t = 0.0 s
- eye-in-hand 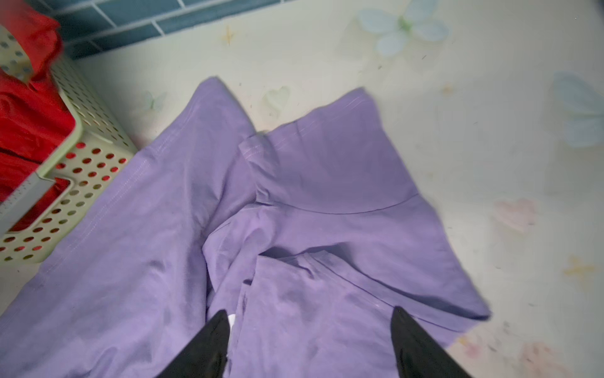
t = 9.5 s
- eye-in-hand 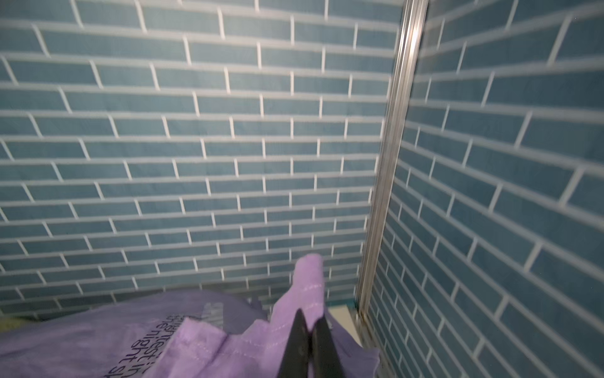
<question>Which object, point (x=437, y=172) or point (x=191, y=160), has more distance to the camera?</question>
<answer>point (x=191, y=160)</answer>
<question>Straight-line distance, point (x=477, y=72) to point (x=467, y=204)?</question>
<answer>18.2 cm</answer>
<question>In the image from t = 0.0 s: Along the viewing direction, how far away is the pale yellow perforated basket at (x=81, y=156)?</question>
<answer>23.4 cm</answer>
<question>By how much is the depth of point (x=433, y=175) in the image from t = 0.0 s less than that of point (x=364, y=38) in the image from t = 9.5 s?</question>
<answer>18.5 cm</answer>
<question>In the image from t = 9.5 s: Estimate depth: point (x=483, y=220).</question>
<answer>30.6 cm</answer>
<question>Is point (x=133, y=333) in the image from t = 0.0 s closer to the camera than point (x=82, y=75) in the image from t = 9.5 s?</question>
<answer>yes</answer>
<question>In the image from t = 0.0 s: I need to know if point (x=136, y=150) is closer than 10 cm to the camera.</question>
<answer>no</answer>
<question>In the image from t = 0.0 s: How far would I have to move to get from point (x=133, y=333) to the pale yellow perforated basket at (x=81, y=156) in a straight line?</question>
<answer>19.6 cm</answer>
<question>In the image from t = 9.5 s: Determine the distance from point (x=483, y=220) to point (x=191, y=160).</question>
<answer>53.4 cm</answer>
